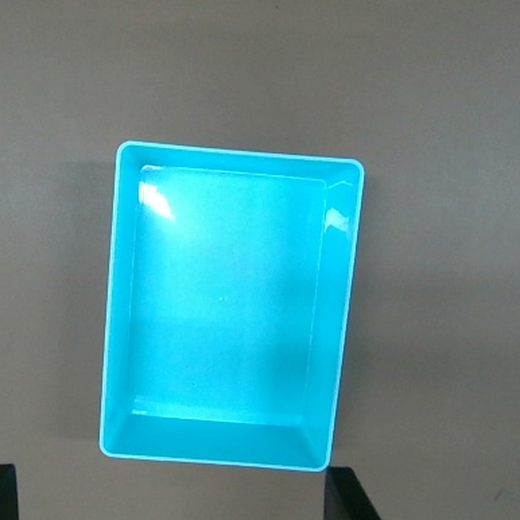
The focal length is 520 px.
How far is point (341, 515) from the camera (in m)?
0.130
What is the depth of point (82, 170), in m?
0.604
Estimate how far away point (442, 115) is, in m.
0.601
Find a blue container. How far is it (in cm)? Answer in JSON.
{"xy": [233, 249], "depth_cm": 61.7}
